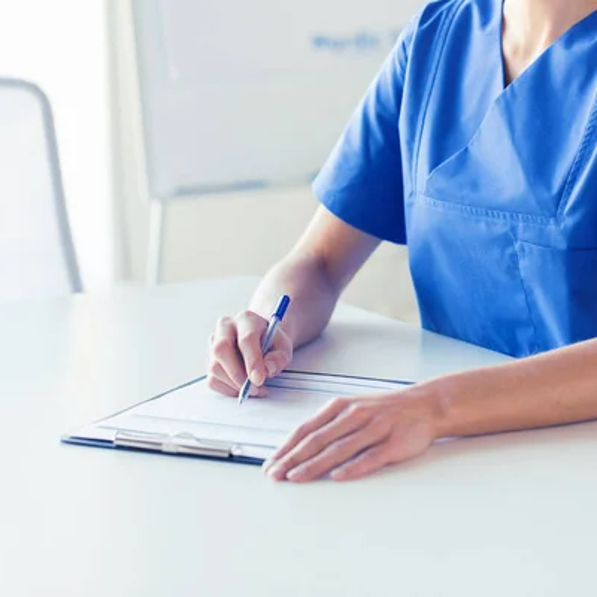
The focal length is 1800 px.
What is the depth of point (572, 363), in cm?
171.5
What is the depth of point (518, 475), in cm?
156.8
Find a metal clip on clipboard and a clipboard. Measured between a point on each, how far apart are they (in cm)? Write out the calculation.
Metal clip on clipboard: at (173, 444), depth: about 161.9 cm
Clipboard: at (223, 418), depth: about 169.9 cm
Difference in the image plane: about 4.0 cm
Depth difference = 169.9 - 161.9 = 8.0 cm
Total distance = sqrt(difference in the image plane^2 + depth difference^2) = sqrt(4.0^2 + 8.0^2) = 8.9 cm
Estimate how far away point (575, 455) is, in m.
1.61
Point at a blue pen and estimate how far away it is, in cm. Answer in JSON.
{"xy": [267, 339], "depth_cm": 185.1}
